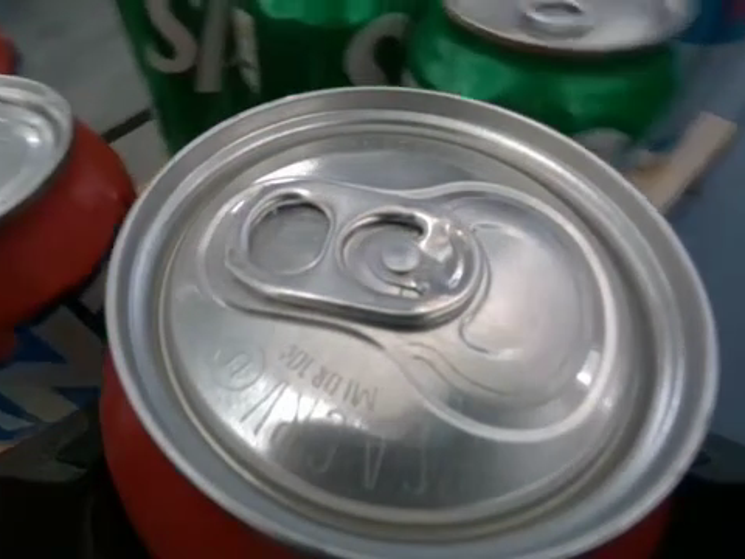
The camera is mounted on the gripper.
Q1. Work out how much the end effector should move sideways and vertically to point at the can seen at x=412, y=320.
A1. right 0.4 centimeters, then up 3.0 centimeters

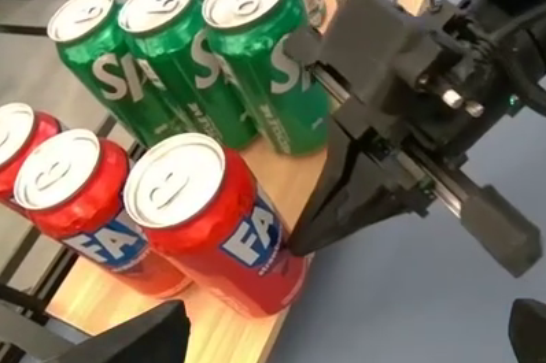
Q2. Work out how much the end effector should move sideways and vertically to point at the red can seen at x=17, y=126.
A2. left 19.0 centimeters, then up 3.2 centimeters

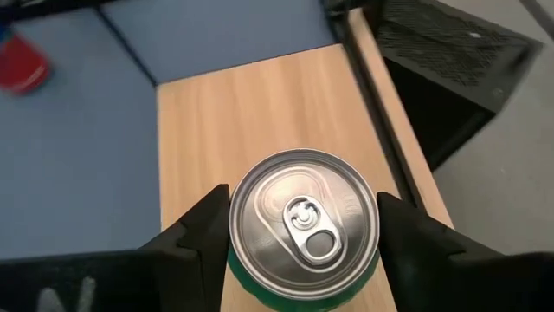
Q3. Work out how much the end effector should move sideways and vertically to point at the red can seen at x=23, y=65.
A3. left 32.5 centimeters, then up 4.1 centimeters

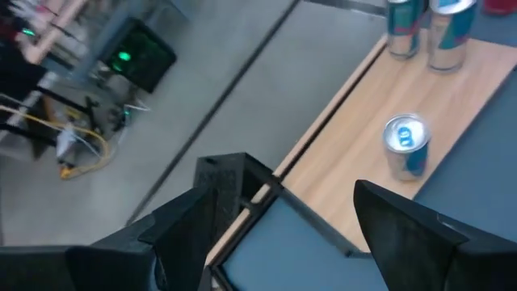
Q4. Work out how much the end effector should move sideways and vertically to point at the slim can seen at x=399, y=28.
A4. right 21.3 centimeters, then up 9.4 centimeters

